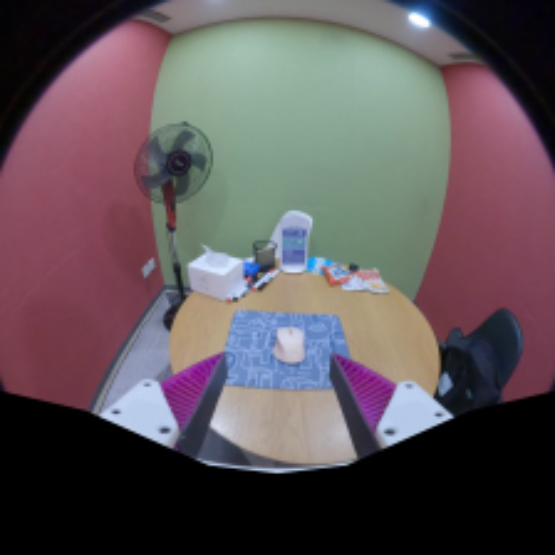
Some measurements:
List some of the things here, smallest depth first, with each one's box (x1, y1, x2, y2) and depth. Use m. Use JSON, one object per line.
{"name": "blue mouse pad", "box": [225, 310, 349, 389], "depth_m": 0.455}
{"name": "white computer mouse", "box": [273, 327, 305, 364], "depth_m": 0.474}
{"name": "white tissue box", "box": [188, 255, 245, 300], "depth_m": 0.624}
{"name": "white electronic device", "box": [273, 211, 312, 273], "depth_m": 0.767}
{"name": "orange snack packet", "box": [322, 265, 349, 285], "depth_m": 0.775}
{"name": "black mesh pen holder", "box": [253, 240, 278, 273], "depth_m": 0.787}
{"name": "black standing fan", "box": [134, 121, 213, 330], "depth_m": 0.860}

